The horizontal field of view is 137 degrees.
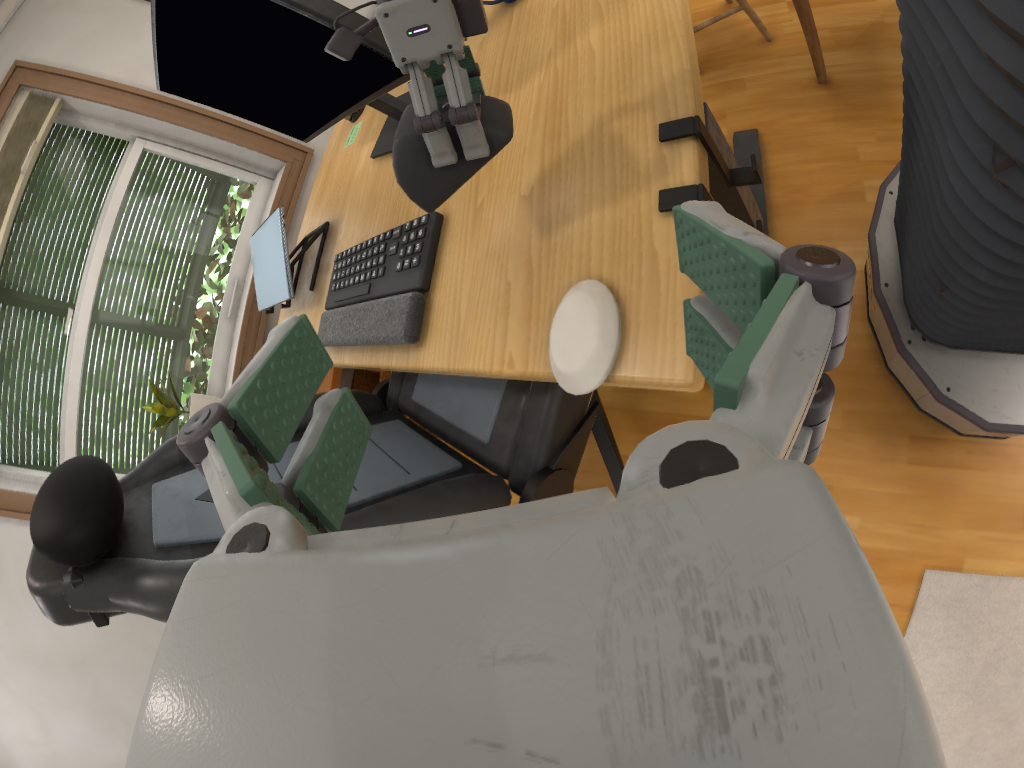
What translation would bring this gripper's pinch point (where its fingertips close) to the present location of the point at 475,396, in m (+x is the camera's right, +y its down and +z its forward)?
(-0.065, 0.040, 0.668)

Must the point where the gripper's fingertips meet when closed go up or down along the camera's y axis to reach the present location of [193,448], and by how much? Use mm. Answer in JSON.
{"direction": "down", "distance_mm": 31}

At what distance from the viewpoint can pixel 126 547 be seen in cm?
40.0

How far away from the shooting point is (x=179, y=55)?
0.420 metres

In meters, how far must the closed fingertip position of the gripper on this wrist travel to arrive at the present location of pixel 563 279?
0.324

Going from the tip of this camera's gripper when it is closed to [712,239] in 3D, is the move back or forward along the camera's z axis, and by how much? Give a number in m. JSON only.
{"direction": "back", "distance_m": 0.041}

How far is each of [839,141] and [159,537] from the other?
1.676 meters

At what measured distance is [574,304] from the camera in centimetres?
38.8

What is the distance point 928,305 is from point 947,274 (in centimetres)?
11.8

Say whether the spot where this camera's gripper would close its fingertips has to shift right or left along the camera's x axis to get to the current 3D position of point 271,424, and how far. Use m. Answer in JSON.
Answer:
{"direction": "left", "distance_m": 0.058}

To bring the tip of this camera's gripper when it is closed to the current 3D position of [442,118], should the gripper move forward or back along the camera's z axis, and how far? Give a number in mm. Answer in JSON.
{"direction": "forward", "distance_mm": 178}

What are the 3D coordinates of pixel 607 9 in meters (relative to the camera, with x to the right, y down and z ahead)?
(0.137, -0.539, 0.438)

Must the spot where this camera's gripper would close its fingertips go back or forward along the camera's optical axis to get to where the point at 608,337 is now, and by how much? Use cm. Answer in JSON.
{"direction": "forward", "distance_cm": 24.3}

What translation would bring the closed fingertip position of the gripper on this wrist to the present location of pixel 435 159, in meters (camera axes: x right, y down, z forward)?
(-0.065, -0.183, 0.213)

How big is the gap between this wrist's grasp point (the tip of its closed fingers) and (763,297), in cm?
7.6

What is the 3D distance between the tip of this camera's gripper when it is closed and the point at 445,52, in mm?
278

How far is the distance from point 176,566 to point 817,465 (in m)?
1.185

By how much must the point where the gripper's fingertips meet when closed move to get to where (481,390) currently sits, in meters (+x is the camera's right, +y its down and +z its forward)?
(-0.053, 0.028, 0.659)

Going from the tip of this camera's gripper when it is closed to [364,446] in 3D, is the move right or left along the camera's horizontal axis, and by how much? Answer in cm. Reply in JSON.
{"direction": "left", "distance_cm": 4.8}

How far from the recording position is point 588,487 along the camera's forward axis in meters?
1.214
